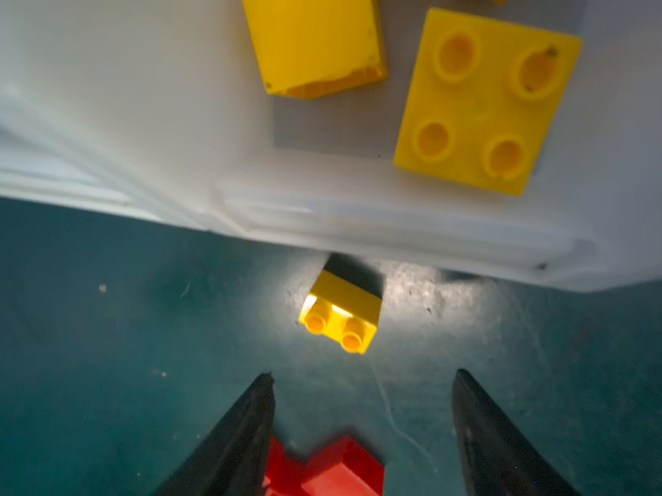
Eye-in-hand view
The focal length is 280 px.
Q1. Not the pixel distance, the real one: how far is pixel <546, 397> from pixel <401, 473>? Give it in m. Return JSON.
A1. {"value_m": 0.10}

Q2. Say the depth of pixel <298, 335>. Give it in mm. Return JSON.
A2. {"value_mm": 153}

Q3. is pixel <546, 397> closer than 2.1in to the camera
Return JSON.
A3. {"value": false}

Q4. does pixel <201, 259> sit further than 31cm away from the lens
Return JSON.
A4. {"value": false}

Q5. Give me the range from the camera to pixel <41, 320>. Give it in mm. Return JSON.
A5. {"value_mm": 204}

